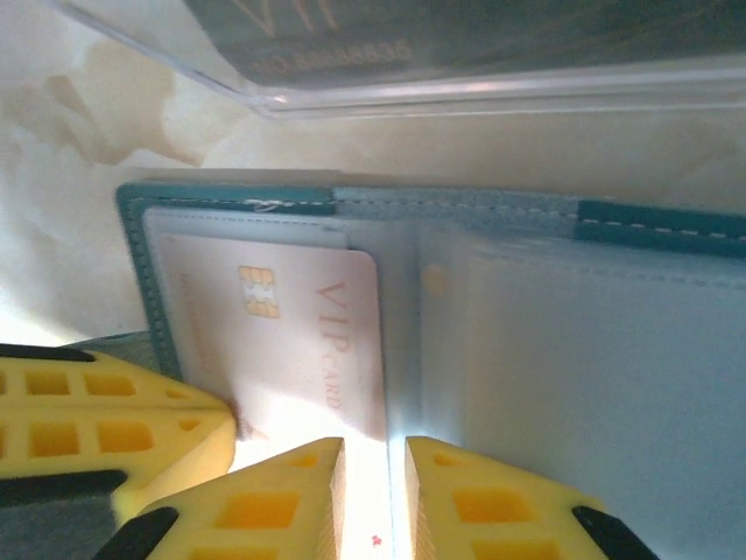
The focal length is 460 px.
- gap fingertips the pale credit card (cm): 3.5
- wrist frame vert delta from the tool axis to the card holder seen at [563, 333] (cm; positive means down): -3.2
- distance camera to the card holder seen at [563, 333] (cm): 7.6
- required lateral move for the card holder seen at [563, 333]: right
